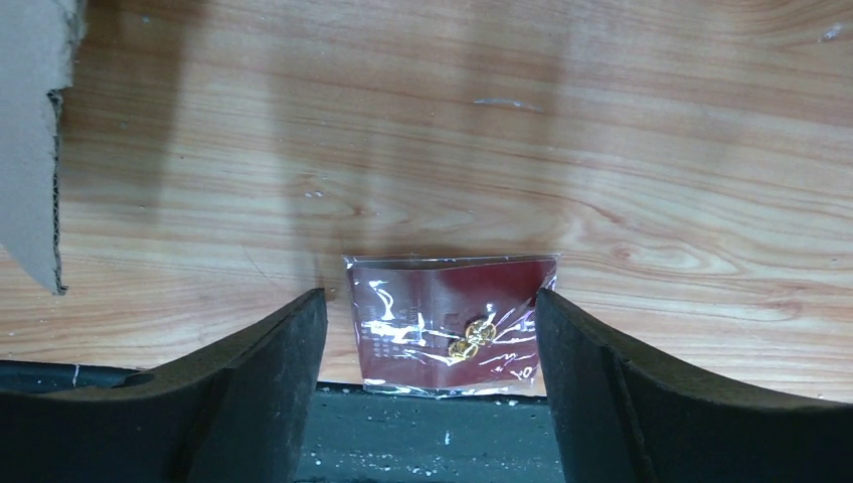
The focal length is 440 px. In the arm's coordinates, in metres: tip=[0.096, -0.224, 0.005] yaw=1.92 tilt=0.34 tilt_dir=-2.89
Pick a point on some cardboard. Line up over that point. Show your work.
Cardboard: at (39, 22)
Spot straight below the gripper: (430, 296)
Offset right in the image ≈ -0.068 m
Offset up in the image ≈ 0.086 m
Image right, in the arm's axes = (cos(yaw), sin(yaw)) = (cos(1.92), sin(1.92)) = (-0.342, 0.940)
Image up, in the arm's axes = (-sin(yaw), cos(yaw)) = (-0.940, -0.342)
Move = offset right × image right + offset up × image up = -0.068 × (-0.342, 0.940) + 0.086 × (-0.940, -0.342) = (-0.058, -0.093) m
New position = tip + move = (0.096, -0.224) + (-0.058, -0.093) = (0.038, -0.317) m
Length of the move = √((-0.058)² + (-0.093)²) = 0.110 m
Lined up before the move (within 0.02 m)? 0.110 ≥ 0.02, so no
